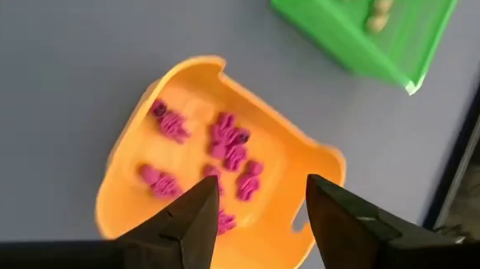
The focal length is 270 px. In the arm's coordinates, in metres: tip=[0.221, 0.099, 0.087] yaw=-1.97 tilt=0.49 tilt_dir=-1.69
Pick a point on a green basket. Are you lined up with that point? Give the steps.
Green basket: pixel (368, 52)
Spot straight below the gripper: (191, 147)
Gap right in the image: about 0.116 m
Gap up in the image: about 0.066 m
Image right, in the arm's axes = (cos(yaw), sin(yaw)) = (cos(-1.97), sin(-1.97)) = (-0.389, -0.921)
Image up, in the arm's axes = (-sin(yaw), cos(yaw)) = (0.921, -0.389)
Move = gap right * image right + gap up * image up = 0.116 * (-0.389, -0.921) + 0.066 * (0.921, -0.389) = (0.016, -0.133) m
New position = tip + move = (0.221, 0.099) + (0.016, -0.133) = (0.237, -0.034) m
Distance to move = sqrt(0.016^2 + (-0.133)^2) = 0.134 m
Lined up (within 0.02 m)? 0.134 >= 0.02, so no
